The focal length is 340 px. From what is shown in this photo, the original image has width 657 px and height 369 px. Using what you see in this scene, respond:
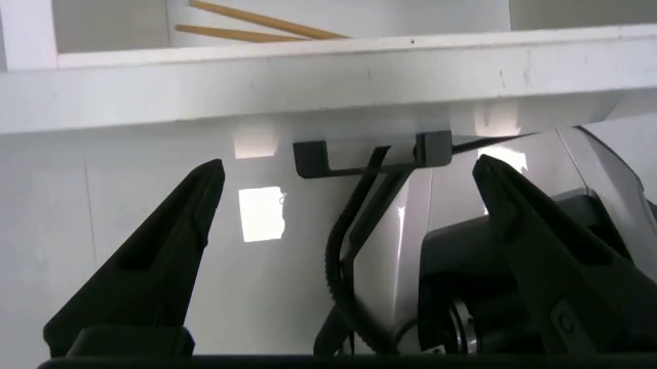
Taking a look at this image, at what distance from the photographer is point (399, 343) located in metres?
0.349

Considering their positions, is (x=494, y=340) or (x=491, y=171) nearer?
(x=491, y=171)

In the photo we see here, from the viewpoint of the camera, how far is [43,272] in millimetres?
591

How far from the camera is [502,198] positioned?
10.7 cm

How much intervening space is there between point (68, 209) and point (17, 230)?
8.6 centimetres

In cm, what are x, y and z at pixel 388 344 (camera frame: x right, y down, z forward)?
(6.6, 16.5, 35.3)

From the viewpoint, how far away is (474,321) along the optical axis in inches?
15.96

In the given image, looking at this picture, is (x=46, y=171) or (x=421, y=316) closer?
(x=421, y=316)

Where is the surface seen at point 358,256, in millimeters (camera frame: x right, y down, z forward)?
(37, 76, 375)

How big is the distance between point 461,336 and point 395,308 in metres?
0.110

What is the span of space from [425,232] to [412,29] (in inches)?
8.10

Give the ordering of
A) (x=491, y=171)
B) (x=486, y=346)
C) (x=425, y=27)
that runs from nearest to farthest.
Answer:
(x=491, y=171), (x=425, y=27), (x=486, y=346)

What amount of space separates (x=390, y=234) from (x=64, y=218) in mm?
576

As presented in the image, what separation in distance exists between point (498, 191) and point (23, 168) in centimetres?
72.4

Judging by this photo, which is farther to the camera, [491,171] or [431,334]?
[431,334]

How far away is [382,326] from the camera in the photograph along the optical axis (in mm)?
359

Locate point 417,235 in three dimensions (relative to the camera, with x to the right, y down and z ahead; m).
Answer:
(0.099, 0.050, 0.363)

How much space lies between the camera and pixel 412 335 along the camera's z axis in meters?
0.351

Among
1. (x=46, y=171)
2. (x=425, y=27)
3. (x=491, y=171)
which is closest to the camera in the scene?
(x=491, y=171)

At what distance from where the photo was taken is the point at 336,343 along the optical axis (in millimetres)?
377

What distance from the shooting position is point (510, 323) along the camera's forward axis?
412 millimetres

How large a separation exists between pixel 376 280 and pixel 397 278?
2.4 centimetres

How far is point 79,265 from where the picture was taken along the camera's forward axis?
1.945 feet
